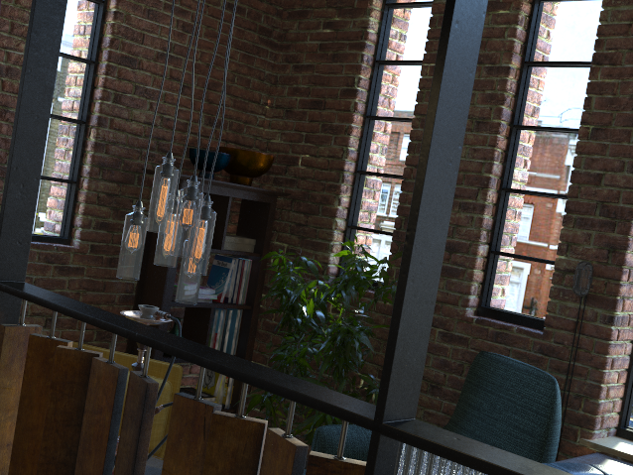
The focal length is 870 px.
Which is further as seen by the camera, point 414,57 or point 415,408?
point 414,57

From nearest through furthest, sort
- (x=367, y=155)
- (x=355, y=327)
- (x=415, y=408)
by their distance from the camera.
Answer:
1. (x=415, y=408)
2. (x=355, y=327)
3. (x=367, y=155)

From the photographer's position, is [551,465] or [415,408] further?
[551,465]

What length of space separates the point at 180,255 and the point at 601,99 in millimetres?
2097

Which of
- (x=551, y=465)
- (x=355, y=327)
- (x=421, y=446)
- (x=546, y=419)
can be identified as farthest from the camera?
(x=355, y=327)

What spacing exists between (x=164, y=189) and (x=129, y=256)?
270 mm

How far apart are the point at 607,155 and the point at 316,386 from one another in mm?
3239

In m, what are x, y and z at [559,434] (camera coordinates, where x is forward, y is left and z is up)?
(3.54, -0.98, -0.80)

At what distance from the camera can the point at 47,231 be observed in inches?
175

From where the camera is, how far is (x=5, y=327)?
1.22 m

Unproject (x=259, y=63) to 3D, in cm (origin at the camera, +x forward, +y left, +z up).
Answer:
(517, 34, 102)

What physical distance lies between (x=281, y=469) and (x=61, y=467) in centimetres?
41

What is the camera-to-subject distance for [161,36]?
4640mm

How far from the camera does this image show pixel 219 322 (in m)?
4.83

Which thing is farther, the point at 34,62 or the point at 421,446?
the point at 34,62

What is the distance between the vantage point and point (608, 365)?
3762 millimetres

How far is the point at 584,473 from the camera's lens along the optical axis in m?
3.18

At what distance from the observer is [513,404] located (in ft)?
12.0

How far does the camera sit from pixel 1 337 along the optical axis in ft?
4.02

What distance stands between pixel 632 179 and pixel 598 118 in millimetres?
323

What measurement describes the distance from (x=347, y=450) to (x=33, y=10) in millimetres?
2891

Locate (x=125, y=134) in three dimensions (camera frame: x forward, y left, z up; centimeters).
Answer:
(457, 100, 54)

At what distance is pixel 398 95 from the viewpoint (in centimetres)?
479
